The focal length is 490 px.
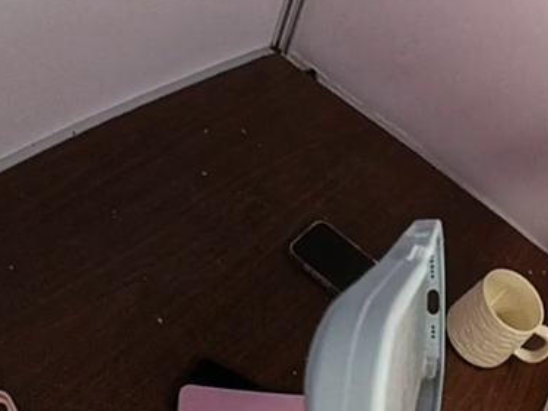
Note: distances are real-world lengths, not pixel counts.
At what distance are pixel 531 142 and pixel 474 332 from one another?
365 mm

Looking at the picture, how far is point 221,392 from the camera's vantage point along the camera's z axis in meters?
0.44

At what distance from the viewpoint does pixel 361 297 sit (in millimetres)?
82

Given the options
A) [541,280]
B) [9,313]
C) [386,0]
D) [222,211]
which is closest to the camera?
[9,313]

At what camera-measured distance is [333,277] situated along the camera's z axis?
58.4 cm

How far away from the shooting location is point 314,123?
78.7 cm

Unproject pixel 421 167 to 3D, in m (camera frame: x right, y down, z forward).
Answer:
(0.242, -0.062, 0.780)

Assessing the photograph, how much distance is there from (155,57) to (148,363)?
0.46 m

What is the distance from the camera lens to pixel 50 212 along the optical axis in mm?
553

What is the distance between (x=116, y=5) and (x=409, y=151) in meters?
0.52

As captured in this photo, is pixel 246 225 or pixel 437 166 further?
pixel 437 166

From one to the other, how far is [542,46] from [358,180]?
0.35 meters

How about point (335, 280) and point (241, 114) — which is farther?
point (241, 114)

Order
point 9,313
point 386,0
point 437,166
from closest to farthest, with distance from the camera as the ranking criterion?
point 9,313 → point 386,0 → point 437,166

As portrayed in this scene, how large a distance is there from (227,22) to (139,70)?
183mm

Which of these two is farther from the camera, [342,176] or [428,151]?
[428,151]

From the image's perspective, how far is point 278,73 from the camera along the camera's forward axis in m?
0.86

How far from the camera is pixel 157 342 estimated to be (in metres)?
0.49

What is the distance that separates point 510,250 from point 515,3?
1.257 ft

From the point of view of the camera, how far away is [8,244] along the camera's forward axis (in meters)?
0.51

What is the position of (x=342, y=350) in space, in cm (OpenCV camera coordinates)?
(1.0, 2.2, 7.1)

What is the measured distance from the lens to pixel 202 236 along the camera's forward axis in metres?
0.59

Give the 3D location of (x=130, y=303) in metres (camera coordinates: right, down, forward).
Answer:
(-0.154, 0.104, 0.507)
